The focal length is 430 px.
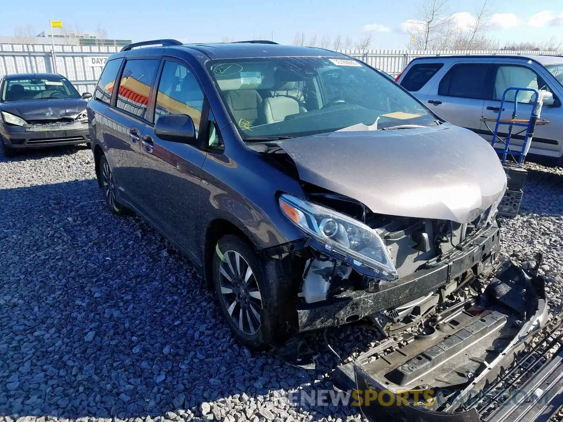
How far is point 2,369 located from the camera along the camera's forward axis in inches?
113

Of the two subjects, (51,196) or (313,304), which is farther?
(51,196)

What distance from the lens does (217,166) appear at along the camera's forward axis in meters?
2.93

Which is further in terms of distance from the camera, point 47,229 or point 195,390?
point 47,229

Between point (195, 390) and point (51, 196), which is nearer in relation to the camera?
point (195, 390)

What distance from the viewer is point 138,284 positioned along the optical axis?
394cm

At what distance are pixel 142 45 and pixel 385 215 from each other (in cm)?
385

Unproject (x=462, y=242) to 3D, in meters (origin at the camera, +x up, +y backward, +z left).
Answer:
(-0.20, -2.78, -1.16)

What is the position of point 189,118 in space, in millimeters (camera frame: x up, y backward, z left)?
(646, -3020, 643)

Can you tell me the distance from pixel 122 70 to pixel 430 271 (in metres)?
3.99

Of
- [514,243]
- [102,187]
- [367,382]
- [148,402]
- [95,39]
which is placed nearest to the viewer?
[367,382]

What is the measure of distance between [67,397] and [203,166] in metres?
1.69

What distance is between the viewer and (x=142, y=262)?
14.3 ft

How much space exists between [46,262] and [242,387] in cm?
283

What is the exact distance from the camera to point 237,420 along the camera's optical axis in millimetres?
2455

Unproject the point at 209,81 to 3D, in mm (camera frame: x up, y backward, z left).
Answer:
(959, -3186, 528)

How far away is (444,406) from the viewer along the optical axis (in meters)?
2.12

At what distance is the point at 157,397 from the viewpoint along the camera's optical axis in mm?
2611

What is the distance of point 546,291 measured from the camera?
363 cm

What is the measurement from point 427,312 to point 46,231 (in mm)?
4548

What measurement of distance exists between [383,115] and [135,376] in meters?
2.60

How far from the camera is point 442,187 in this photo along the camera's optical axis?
247 cm

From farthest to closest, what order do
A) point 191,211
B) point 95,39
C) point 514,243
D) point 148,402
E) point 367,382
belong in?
1. point 95,39
2. point 514,243
3. point 191,211
4. point 148,402
5. point 367,382
